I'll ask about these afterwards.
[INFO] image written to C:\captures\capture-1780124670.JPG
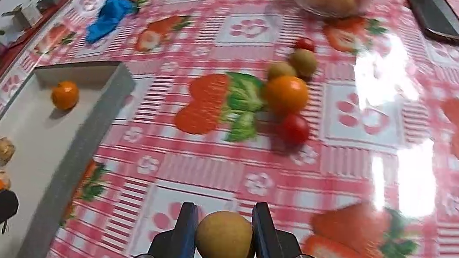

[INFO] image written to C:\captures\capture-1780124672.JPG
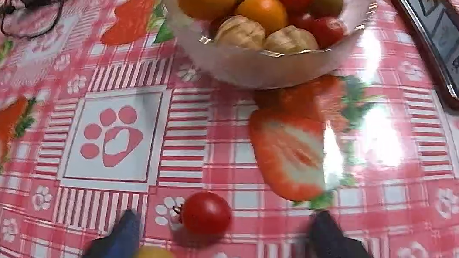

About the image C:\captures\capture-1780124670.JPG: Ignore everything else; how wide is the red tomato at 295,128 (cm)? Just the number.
2.3
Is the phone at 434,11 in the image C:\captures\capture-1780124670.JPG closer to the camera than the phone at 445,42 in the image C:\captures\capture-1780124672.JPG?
no
